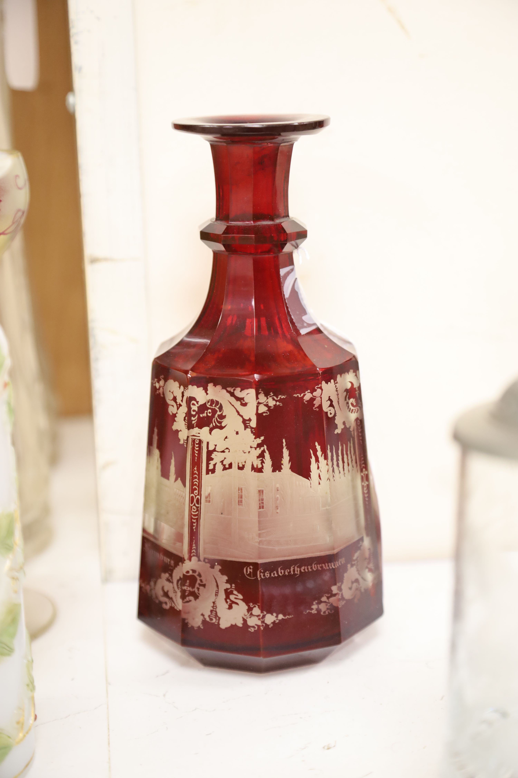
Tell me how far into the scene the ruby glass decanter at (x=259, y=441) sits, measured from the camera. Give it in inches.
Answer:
20.0 inches.
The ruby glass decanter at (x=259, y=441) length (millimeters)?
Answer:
240 millimeters or so.
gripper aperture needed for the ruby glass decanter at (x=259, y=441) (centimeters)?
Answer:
I'd put it at 9.3 centimeters.
